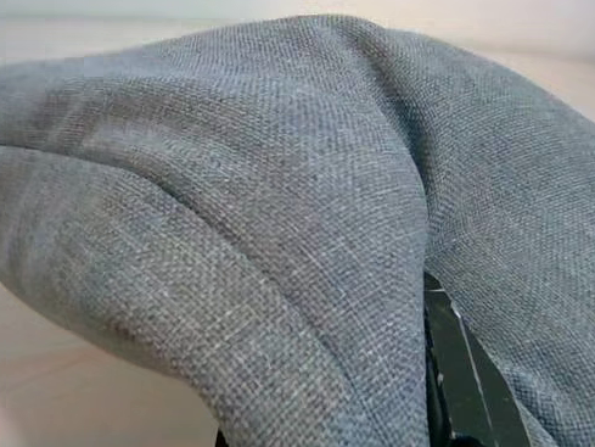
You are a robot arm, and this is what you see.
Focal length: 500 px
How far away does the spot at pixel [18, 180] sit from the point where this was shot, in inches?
4.3 in
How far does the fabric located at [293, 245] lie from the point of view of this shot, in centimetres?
6.9 cm
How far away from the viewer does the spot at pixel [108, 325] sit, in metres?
0.070 m
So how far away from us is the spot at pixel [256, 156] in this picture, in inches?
3.1 in
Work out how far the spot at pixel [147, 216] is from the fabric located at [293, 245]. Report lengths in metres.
0.023 m
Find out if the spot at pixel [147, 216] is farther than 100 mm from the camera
no
